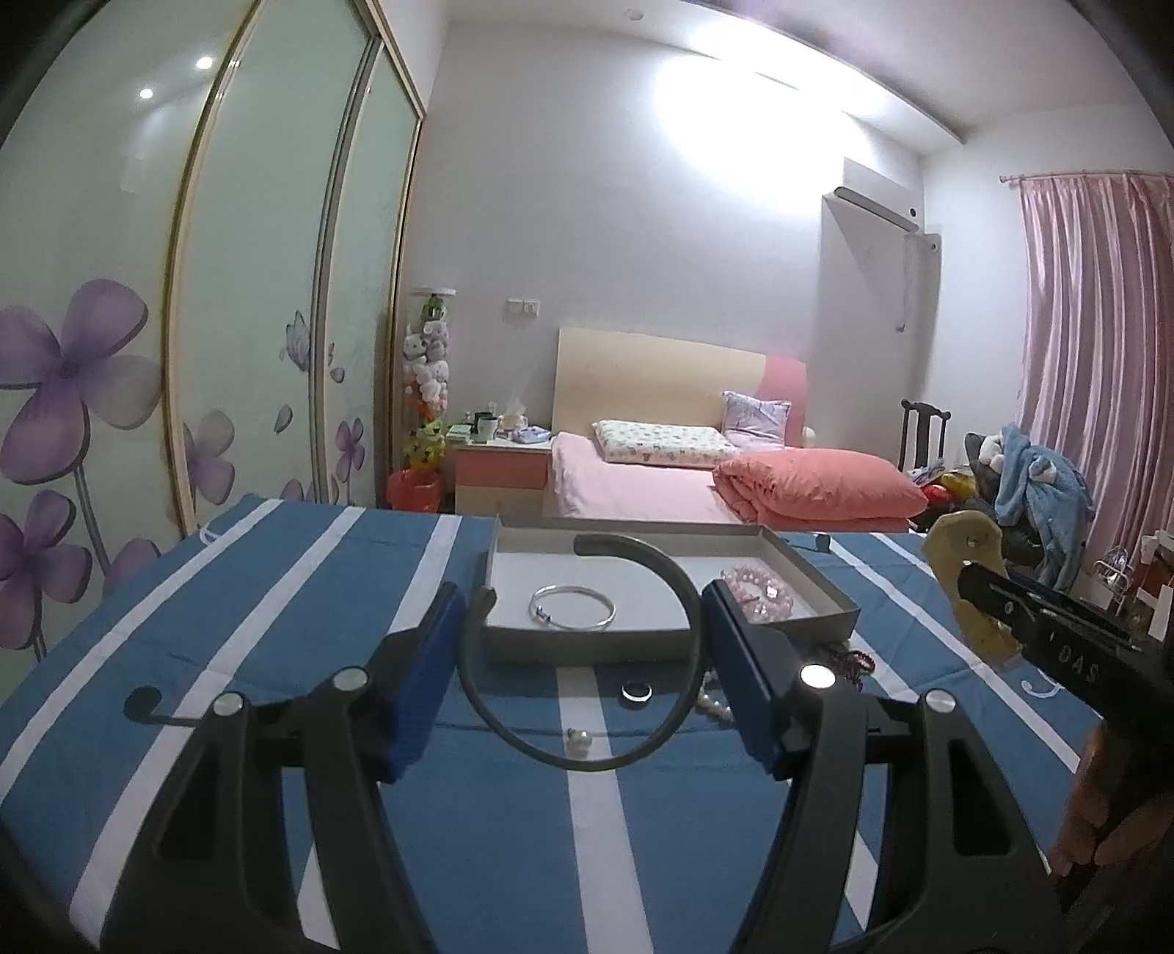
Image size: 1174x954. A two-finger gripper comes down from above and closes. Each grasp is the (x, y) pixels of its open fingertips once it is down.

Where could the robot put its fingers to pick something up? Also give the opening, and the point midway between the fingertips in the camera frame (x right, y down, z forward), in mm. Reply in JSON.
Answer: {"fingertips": [[561, 756], [591, 726]], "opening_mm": 32, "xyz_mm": [-5, 155, 235]}

